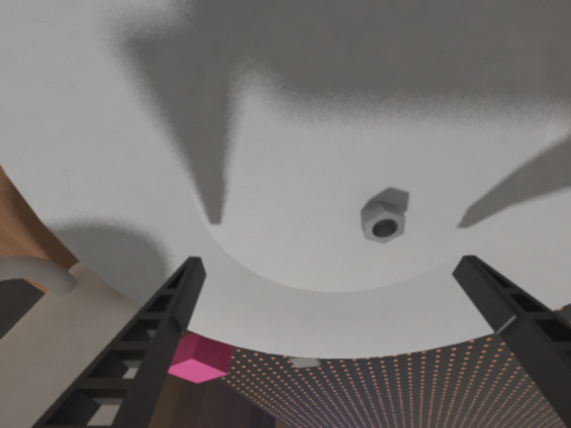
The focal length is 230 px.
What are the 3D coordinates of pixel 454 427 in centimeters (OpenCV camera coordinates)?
(27.3, 34.5, 36.5)

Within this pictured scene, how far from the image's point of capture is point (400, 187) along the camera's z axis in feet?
0.306

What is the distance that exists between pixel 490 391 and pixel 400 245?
0.966ft

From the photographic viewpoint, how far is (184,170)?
0.090m

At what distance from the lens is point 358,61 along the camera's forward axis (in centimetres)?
6.7

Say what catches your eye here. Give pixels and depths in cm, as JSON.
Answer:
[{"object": "block", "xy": [201, 358], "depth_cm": 16.9}, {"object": "nut", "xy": [384, 228], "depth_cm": 10.2}, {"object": "plate", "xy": [298, 157], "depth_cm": 8.6}, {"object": "mug", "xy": [56, 338], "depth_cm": 9.6}]

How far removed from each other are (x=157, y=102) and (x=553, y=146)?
13.8cm

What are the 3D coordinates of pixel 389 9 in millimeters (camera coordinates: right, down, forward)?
(28, -55, 60)

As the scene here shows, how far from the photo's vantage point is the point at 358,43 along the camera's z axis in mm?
65

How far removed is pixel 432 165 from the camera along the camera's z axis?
87 millimetres

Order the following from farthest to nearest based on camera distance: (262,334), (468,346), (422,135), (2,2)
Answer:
(468,346)
(262,334)
(422,135)
(2,2)

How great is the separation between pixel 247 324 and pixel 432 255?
0.113 meters

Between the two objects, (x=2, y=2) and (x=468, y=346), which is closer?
(x=2, y=2)

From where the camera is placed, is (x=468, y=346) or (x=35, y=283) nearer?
(x=35, y=283)

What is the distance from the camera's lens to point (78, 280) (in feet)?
0.389

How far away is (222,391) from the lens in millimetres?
746

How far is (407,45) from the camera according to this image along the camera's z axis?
0.213ft

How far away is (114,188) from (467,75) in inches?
4.98
